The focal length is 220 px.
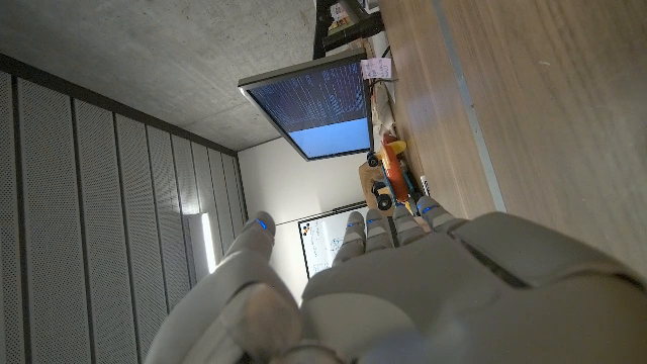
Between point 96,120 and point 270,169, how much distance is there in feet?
4.600

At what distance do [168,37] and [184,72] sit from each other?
0.234m

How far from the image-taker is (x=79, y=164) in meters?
1.168

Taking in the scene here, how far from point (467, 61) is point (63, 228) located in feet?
5.323

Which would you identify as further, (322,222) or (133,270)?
(322,222)

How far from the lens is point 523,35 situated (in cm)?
15.3

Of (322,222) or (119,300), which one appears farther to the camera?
(322,222)

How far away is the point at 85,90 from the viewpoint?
1.279 metres

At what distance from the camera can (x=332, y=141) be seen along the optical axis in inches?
39.61

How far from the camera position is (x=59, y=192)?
3.500ft

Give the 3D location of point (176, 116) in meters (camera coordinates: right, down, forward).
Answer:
(-1.131, -0.537, 1.710)

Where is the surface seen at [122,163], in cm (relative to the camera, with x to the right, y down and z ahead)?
(-123.9, -16.9, 137.6)

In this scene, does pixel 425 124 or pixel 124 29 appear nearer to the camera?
pixel 425 124

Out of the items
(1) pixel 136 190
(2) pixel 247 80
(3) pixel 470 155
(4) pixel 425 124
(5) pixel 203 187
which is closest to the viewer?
(3) pixel 470 155

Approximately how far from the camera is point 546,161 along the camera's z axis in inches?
6.25

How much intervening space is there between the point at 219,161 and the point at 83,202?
46.10 inches

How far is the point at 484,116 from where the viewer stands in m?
0.221

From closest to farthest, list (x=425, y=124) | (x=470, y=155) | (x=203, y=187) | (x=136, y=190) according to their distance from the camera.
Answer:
(x=470, y=155) < (x=425, y=124) < (x=136, y=190) < (x=203, y=187)

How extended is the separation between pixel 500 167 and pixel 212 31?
1.373 metres

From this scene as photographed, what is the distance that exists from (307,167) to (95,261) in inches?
67.19

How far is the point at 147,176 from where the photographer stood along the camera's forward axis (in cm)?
150.1

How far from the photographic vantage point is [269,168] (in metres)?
2.496

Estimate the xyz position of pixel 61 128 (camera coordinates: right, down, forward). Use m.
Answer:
(-1.336, -0.300, 1.138)
